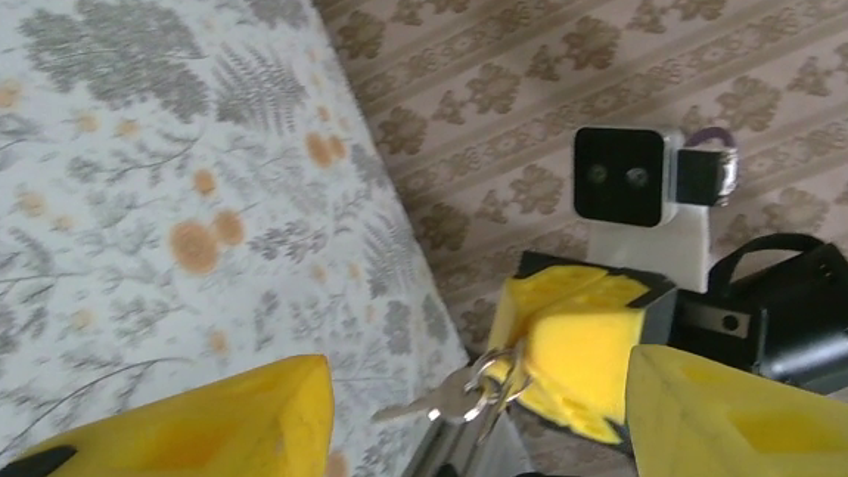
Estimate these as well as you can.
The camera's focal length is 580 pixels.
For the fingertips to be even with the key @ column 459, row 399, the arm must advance 6 cm.
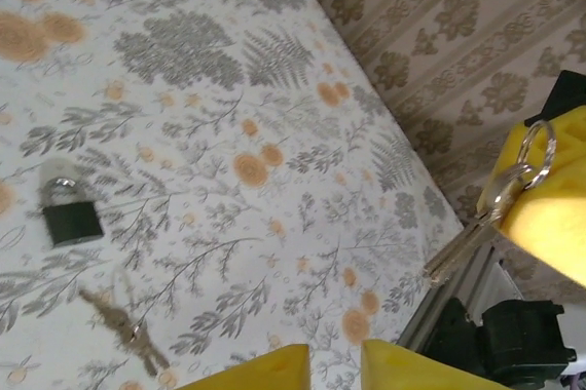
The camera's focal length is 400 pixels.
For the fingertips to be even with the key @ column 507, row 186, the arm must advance 3 cm.
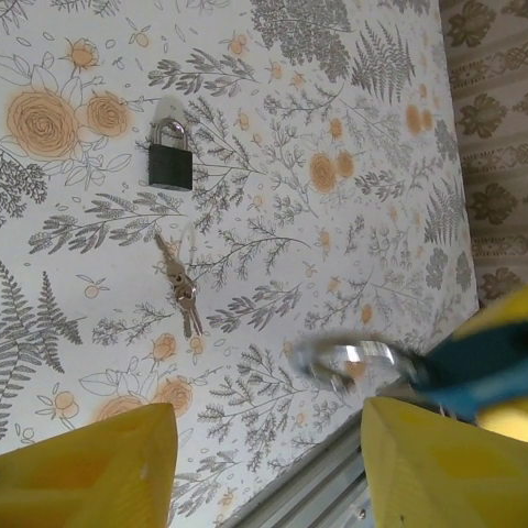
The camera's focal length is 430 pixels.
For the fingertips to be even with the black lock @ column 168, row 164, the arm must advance 23 cm.
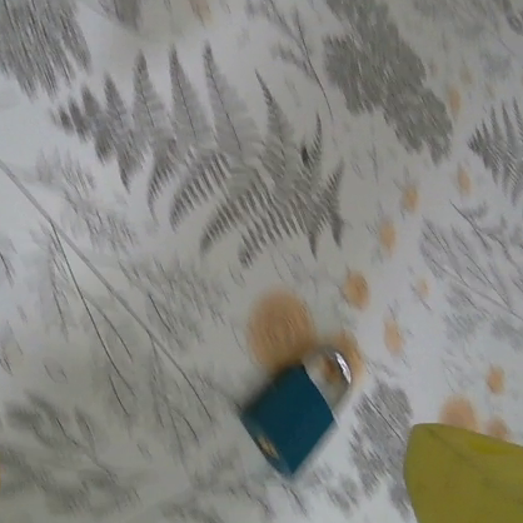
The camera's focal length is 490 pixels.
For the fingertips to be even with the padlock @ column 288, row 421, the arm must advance 9 cm.
